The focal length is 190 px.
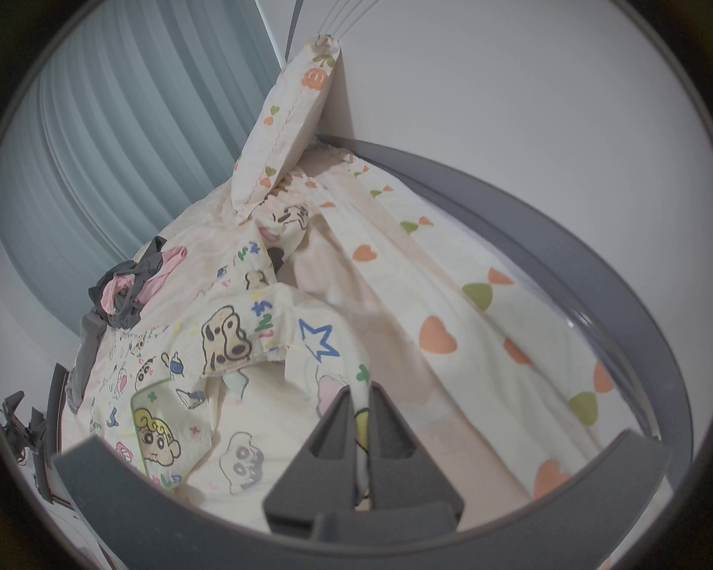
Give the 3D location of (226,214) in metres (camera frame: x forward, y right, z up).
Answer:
(0.383, -0.305, 0.165)

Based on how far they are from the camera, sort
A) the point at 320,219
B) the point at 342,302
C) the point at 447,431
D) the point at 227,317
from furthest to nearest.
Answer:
the point at 320,219 > the point at 342,302 > the point at 227,317 > the point at 447,431

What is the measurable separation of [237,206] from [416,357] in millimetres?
440

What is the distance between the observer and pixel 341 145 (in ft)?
1.647

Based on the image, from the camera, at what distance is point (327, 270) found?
16.4 centimetres

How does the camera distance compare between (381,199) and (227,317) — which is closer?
(227,317)

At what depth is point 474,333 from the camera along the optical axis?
98mm

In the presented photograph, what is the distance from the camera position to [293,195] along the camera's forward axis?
0.322 metres

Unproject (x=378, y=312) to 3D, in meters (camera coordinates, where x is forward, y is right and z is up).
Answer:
(0.128, 0.015, -0.019)

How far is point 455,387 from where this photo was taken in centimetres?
8.5

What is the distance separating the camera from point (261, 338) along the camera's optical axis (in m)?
0.101

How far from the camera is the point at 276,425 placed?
0.092 m

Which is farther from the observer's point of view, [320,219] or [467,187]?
[320,219]

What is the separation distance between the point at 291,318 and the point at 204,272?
0.252 m

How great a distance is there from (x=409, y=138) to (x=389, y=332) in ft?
0.836

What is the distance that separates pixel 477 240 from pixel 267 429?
0.764ft

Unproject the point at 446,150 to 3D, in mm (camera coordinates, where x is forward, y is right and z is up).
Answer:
(172, 99, 146)

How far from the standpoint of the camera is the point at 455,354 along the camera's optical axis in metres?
0.094

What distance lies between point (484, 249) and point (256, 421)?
0.215 metres

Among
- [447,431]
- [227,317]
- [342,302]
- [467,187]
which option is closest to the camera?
[447,431]

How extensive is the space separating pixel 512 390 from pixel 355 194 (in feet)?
0.954

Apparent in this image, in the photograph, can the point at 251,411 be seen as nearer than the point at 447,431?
No

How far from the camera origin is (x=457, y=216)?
19.7 cm
